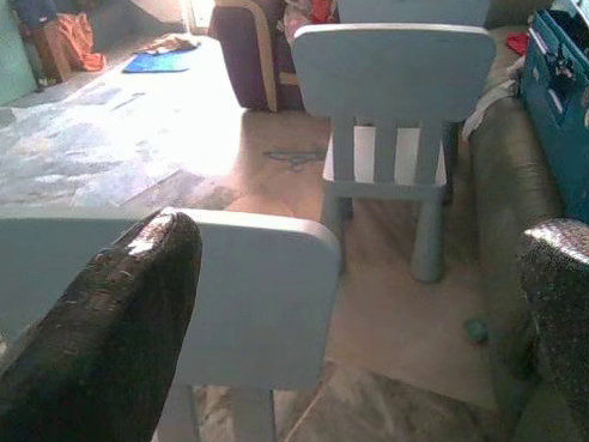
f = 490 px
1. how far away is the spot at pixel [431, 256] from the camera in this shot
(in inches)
about 44.7 in
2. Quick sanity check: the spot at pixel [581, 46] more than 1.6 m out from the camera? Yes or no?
no
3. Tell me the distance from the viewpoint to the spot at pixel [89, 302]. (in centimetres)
about 6.7 cm
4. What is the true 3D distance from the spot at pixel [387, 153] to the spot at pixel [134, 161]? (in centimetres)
about 101.4 cm
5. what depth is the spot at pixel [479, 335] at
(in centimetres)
about 102.0 cm
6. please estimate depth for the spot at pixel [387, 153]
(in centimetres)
about 98.0 cm
